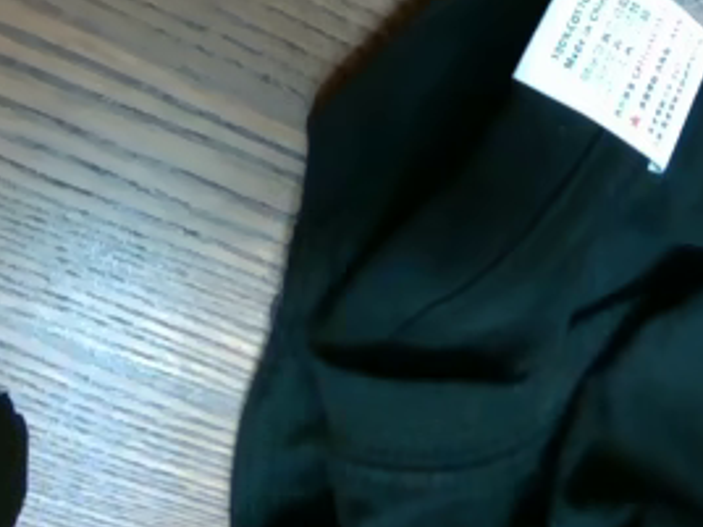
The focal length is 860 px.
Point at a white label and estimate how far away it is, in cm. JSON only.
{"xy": [617, 58], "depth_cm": 16.8}
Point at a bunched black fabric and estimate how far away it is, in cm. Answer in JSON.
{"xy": [693, 350], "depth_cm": 20.1}
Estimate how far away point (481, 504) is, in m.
0.21
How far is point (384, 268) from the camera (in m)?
0.18
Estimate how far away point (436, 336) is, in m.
0.19
